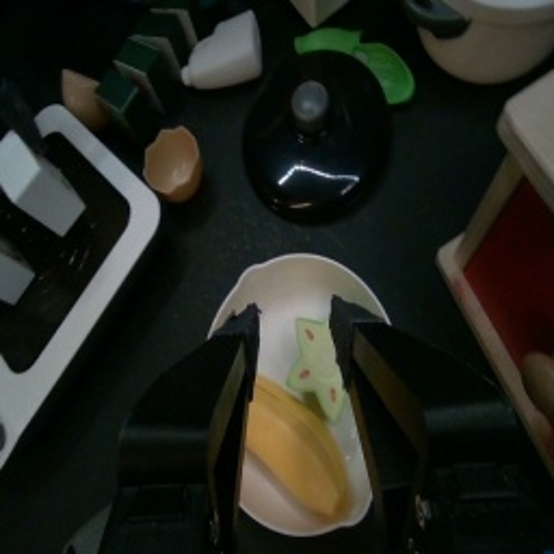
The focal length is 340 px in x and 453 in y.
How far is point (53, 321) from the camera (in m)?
0.22
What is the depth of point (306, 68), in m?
0.27
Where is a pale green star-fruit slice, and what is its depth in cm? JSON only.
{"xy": [321, 373], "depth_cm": 19.4}
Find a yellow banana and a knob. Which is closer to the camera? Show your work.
Yellow banana: pixel (293, 444), depth ≈ 18.3 cm
Knob: pixel (314, 130), depth ≈ 23.8 cm
Compare the depths: 18.3 < 23.8
Closer: yellow banana
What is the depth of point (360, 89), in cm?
25.2
